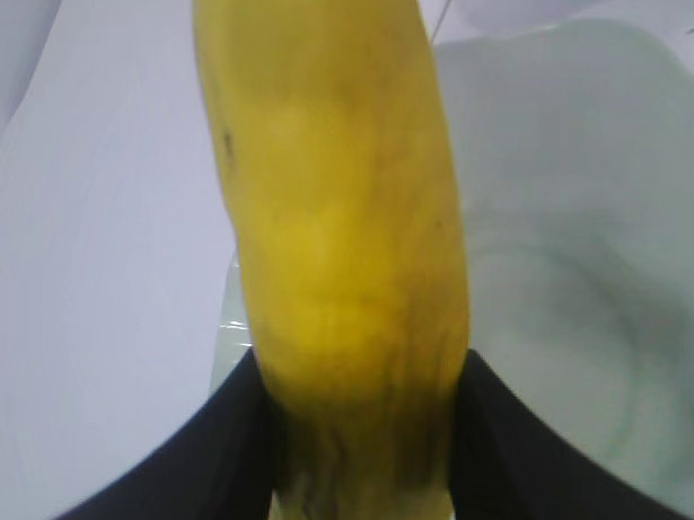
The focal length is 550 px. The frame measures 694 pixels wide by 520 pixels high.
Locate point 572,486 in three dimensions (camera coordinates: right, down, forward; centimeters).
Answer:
(2.8, 2.9, 7.1)

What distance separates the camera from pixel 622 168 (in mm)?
185

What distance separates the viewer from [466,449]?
0.327 ft

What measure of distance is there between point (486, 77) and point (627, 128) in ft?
0.199

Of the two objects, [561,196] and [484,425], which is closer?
[484,425]

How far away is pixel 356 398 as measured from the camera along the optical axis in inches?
3.45

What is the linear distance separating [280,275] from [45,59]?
0.644m

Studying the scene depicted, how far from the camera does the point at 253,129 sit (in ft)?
0.247

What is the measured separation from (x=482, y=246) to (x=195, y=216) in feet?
0.664

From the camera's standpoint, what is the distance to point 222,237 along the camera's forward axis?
32.6 cm

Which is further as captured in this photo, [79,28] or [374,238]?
[79,28]

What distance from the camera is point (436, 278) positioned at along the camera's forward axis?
3.48 inches

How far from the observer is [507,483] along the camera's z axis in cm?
7.8

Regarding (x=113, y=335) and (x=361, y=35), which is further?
(x=113, y=335)

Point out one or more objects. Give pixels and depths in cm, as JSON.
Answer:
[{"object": "banana", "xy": [328, 216], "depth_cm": 7.8}, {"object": "plate", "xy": [578, 272], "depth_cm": 18.6}]

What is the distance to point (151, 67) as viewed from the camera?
43.3 cm

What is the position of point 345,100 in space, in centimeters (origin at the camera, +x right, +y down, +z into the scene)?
(0.0, -2.1, 7.4)

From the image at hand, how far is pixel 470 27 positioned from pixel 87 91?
393mm
